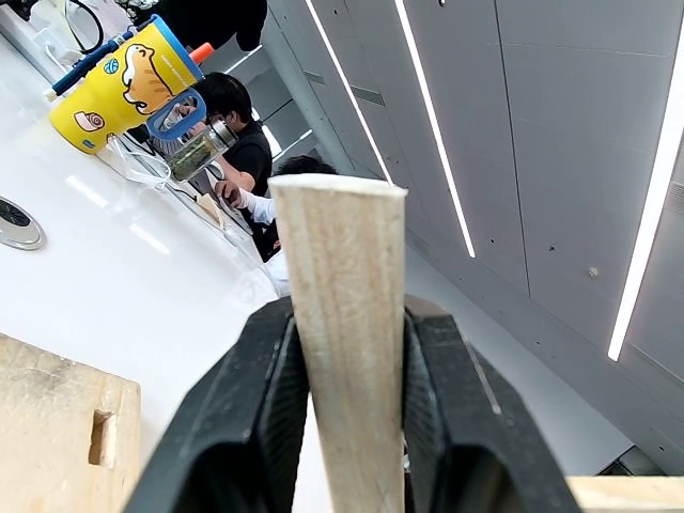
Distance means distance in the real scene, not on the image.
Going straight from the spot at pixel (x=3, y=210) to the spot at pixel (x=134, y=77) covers 11.1in.
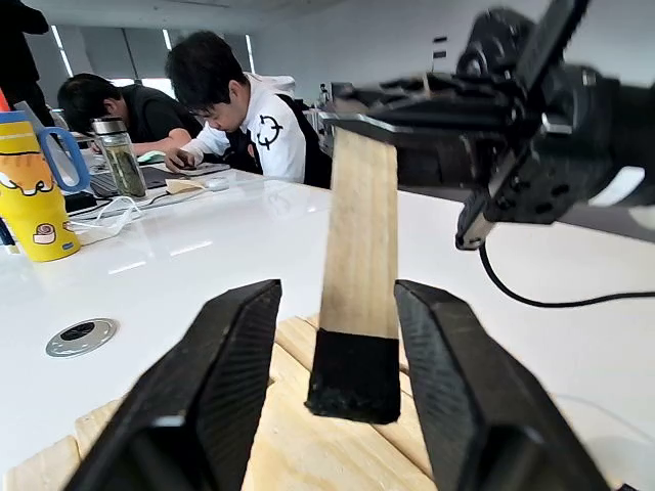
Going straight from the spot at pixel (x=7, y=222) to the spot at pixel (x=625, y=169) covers 26.7in.
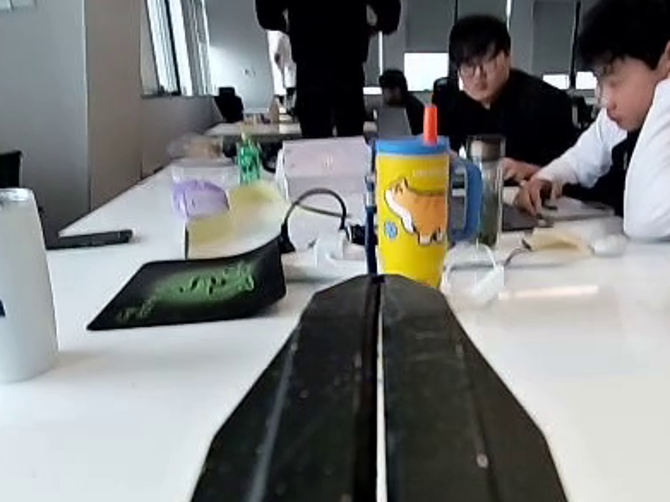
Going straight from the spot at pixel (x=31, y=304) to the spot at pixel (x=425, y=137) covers 16.9in.
